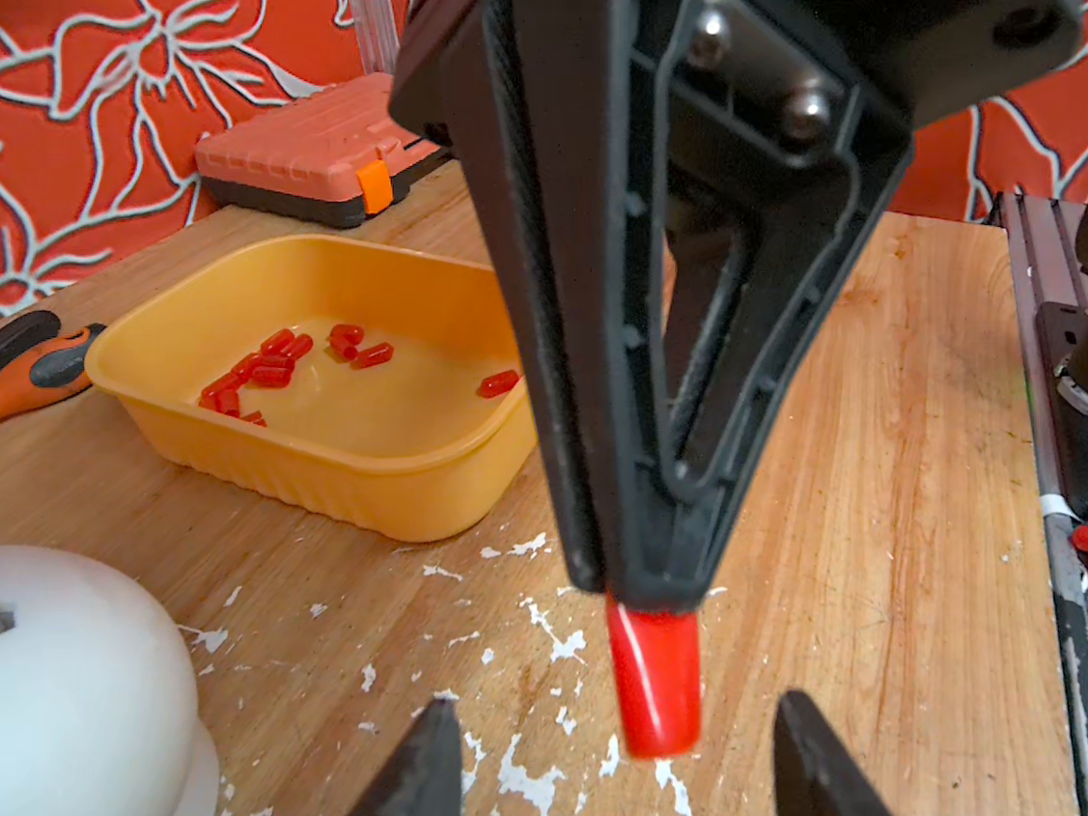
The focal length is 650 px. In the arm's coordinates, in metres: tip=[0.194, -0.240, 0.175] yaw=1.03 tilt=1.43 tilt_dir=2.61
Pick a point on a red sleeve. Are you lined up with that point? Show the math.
Red sleeve: pixel (657, 678)
Where the gripper would land if lowered vertically: (609, 725)
Error right in the picture ≈ 0.007 m
Error up in the picture ≈ -0.003 m
Picture right, in the arm's axes = (cos(yaw), sin(yaw)) = (cos(1.03), sin(1.03)) = (0.515, 0.857)
Picture up, in the arm's axes = (-sin(yaw), cos(yaw)) = (-0.857, 0.515)
Move = error right · picture right + error up · picture up = 0.007 · (0.515, 0.857) + (-0.003) · (-0.857, 0.515) = (0.006, 0.004) m
Target = tip + move = (0.194, -0.240) + (0.006, 0.004) = (0.200, -0.236) m
Length of the move = √(0.006² + 0.004²) = 0.007 m
Lined up (within 0.02 m)? 0.007 < 0.02, so yes
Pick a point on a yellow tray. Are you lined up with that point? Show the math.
Yellow tray: pixel (315, 480)
Where the gripper would land if lowered vertically: (609, 725)
Error right in the picture ≈ -0.145 m
Error up in the picture ≈ 0.174 m
Picture right, in the arm's axes = (cos(yaw), sin(yaw)) = (cos(1.03), sin(1.03)) = (0.515, 0.857)
Picture up, in the arm's axes = (-sin(yaw), cos(yaw)) = (-0.857, 0.515)
Move = error right · picture right + error up · picture up = -0.145 · (0.515, 0.857) + 0.174 · (-0.857, 0.515) = (-0.224, -0.035) m
Target = tip + move = (0.194, -0.240) + (-0.224, -0.035) = (-0.030, -0.275) m
Length of the move = √((-0.224)² + (-0.035)²) = 0.227 m
Lined up (within 0.02 m)? 0.227 ≥ 0.02, so no
